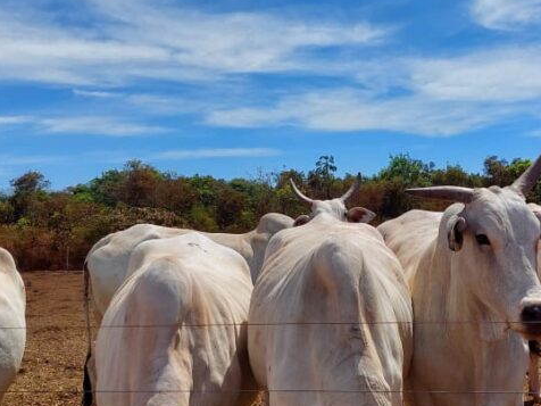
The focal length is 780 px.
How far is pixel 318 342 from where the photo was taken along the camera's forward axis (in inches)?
144

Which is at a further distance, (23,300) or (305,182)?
(305,182)

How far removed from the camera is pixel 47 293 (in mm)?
17546

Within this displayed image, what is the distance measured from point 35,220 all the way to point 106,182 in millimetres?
13130

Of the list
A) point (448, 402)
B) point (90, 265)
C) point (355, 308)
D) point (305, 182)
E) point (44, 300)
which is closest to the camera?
point (355, 308)

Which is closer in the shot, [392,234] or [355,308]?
[355,308]

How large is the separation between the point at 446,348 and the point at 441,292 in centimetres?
32

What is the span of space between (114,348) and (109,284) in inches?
149

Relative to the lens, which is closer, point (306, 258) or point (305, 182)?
point (306, 258)

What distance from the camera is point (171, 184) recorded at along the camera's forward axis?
100ft

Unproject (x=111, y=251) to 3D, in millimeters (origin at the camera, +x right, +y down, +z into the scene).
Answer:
(-1627, 510, 8212)

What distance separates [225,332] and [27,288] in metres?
15.1

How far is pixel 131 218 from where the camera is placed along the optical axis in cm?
2590

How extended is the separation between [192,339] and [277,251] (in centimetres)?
128

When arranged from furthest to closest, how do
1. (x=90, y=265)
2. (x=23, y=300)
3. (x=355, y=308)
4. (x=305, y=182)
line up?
1. (x=305, y=182)
2. (x=90, y=265)
3. (x=23, y=300)
4. (x=355, y=308)

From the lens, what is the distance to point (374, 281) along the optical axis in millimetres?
3953

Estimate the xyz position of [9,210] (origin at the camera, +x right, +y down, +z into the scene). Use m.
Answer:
(-9.50, 0.31, 29.38)

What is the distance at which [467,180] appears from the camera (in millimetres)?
25765

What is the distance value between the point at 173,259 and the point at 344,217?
2920mm

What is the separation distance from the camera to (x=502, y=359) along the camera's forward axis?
426 cm

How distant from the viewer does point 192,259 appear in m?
5.16

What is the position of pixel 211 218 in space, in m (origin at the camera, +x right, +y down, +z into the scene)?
(-1.99, 0.56, 27.16)

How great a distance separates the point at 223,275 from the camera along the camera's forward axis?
520 centimetres
